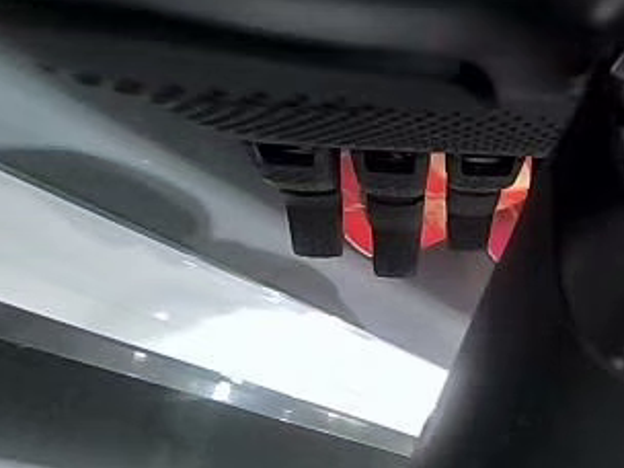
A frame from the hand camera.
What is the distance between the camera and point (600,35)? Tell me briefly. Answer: Roughly 50 millimetres.
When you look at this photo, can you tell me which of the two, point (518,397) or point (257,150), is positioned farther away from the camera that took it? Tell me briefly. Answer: I'd go with point (257,150).
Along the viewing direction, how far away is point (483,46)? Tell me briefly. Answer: Its depth is about 53 millimetres.
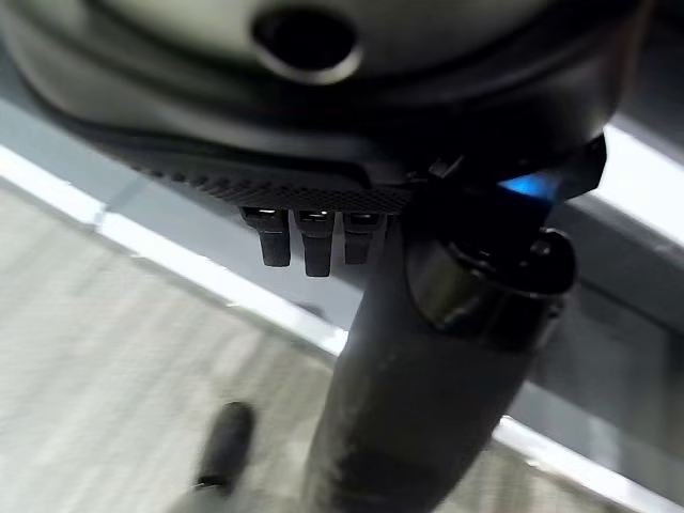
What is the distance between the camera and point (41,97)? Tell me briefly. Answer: Roughly 50 millimetres.
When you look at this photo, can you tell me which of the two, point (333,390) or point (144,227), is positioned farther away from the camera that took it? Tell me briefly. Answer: I'd go with point (144,227).
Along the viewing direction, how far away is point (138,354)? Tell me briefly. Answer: Its depth is about 527 millimetres.
